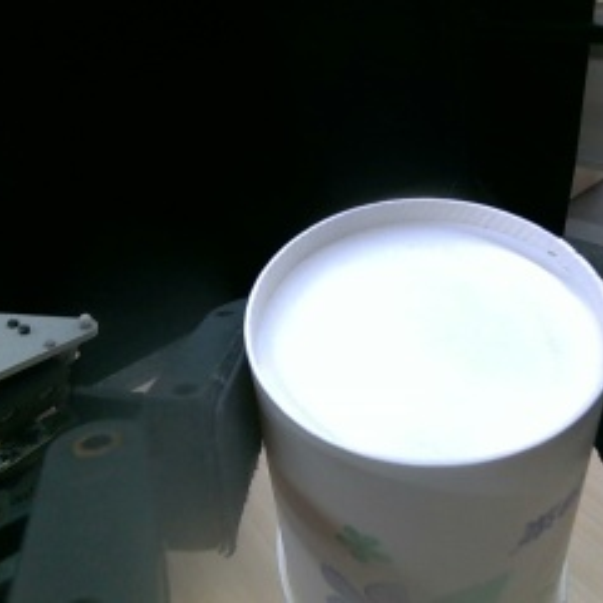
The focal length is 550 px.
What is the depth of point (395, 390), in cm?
7.1
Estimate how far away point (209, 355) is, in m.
0.07
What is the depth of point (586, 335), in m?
0.08
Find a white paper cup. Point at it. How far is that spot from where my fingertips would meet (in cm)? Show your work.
Where the fingertips would meet: pixel (416, 332), depth ≈ 11.2 cm
White paper cup: pixel (430, 327), depth ≈ 7.8 cm
Ahead = object depth − fingertip depth = 7.8 − 11.2 = -3.4 cm
Right of the fingertips ≈ -0.1 cm
Down from the fingertips ≈ -0.3 cm
Distance = √(ahead² + right² + down²) = √((-3.4)² + (-0.1)² + (-0.3)²) = 3.4 cm
